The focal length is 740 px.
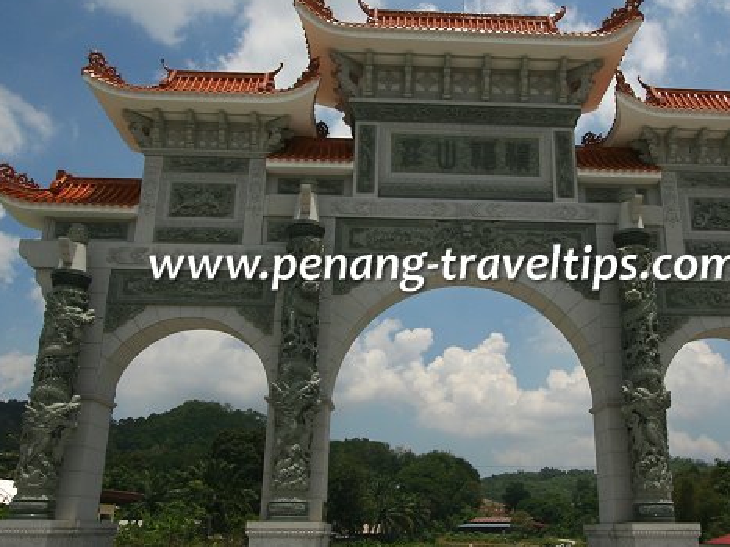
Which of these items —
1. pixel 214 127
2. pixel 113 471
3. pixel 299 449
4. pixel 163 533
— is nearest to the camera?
pixel 299 449

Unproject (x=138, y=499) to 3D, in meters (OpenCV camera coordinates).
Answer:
(-10.31, 10.36, 35.25)

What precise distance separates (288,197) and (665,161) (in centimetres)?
606

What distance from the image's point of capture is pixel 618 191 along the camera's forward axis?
11382mm

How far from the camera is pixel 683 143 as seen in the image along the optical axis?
11602 millimetres

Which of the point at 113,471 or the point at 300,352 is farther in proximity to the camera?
the point at 113,471

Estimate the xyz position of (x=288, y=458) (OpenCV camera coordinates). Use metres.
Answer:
(-0.99, 2.44, 9.93)

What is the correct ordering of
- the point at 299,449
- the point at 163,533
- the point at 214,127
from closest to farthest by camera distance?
the point at 299,449 → the point at 214,127 → the point at 163,533

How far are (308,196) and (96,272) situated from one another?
3.42 m

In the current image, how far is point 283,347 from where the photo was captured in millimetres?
10381

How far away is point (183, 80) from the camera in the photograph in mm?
12530

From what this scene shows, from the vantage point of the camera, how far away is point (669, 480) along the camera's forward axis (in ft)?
31.8

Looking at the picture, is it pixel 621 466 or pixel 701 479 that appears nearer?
pixel 621 466

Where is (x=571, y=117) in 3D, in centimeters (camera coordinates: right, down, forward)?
(334, -253, 1165)

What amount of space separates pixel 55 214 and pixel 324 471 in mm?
5648

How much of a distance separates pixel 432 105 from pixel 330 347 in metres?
4.20

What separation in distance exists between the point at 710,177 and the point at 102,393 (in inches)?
393

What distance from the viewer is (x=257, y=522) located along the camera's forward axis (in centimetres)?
968

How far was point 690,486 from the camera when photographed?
43.6 meters

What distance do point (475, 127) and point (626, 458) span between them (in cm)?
560

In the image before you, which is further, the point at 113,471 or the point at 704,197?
the point at 113,471

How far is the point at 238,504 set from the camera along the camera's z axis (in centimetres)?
3402

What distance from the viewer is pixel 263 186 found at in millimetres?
11697
